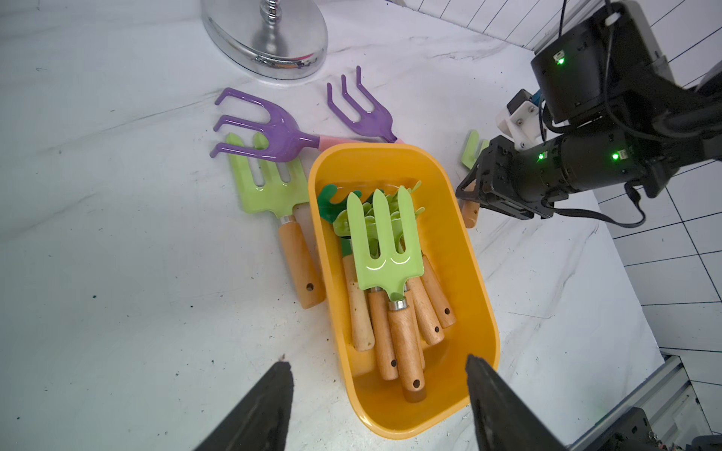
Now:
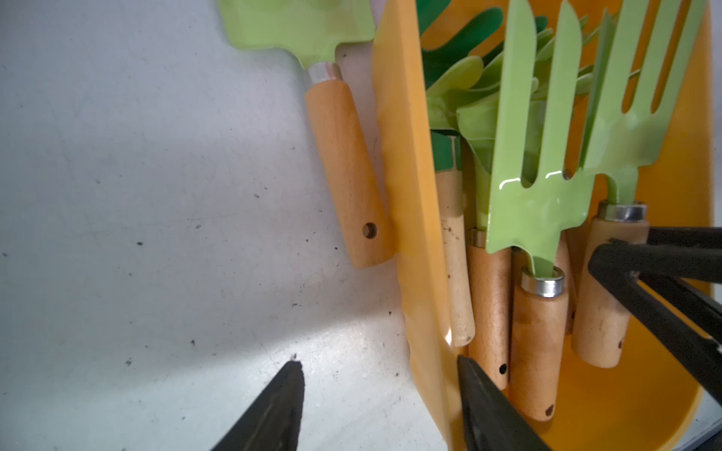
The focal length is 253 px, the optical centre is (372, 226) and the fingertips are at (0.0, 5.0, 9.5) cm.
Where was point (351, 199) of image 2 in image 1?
[300, 272]
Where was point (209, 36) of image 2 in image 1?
[234, 208]
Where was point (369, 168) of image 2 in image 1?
[309, 258]
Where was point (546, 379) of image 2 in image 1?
[407, 360]
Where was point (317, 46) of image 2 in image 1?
[284, 207]
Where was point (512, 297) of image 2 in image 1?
[388, 316]
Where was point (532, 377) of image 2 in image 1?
[400, 360]
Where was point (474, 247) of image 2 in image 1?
[368, 293]
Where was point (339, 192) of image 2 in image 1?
[294, 270]
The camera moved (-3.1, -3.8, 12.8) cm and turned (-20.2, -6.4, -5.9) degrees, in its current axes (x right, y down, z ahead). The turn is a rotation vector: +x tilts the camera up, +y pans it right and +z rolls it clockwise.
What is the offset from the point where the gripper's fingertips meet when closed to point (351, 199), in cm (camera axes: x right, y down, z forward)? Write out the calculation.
In image 1: (300, 272)
Lens distortion: small, but non-square pixels can throw off triangulation
Depth ≈ 11.3 cm
Right of the camera = (x - centre x) × depth / focal length = (351 - 372) × 11.3 / 253 = -0.9 cm
Down from the camera = (y - centre y) × depth / focal length = (199 - 226) × 11.3 / 253 = -1.2 cm
Offset = (right, down, depth) - fingertips = (-0.9, -1.2, 11.3) - (0.0, 5.0, 9.5) = (-0.9, -6.2, 1.8) cm
Between the fingers? no
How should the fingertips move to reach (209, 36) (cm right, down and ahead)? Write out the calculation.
In image 1: (234, 208)
Lens distortion: small, but non-square pixels can throw off triangulation
Depth ≈ 10.9 cm
Right of the camera ≈ -7.0 cm
Down from the camera ≈ -7.7 cm
Offset = (right, down, depth) - fingertips = (-7.0, -7.7, 10.9) - (0.0, 5.0, 9.5) = (-7.0, -12.7, 1.4) cm
Between the fingers? no
